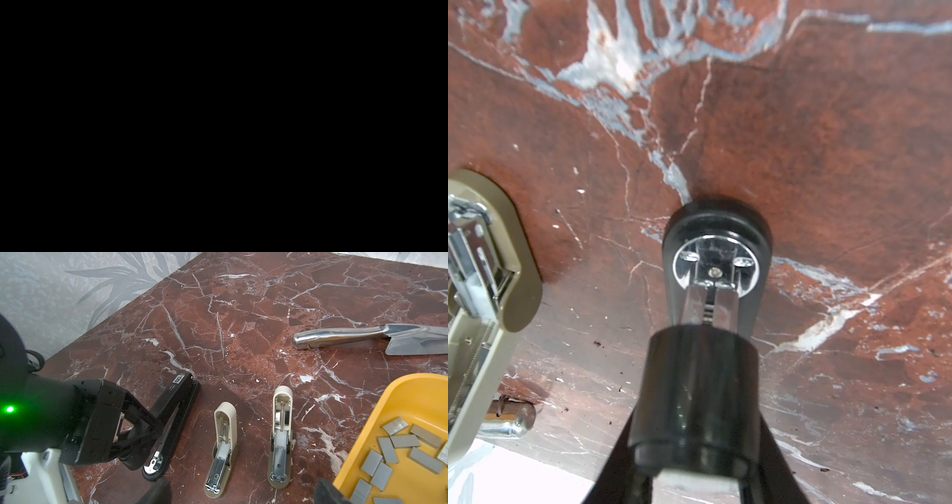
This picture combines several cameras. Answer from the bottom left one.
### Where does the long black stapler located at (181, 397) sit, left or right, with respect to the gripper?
left

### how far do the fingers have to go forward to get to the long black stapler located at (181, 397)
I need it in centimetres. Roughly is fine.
~18 cm

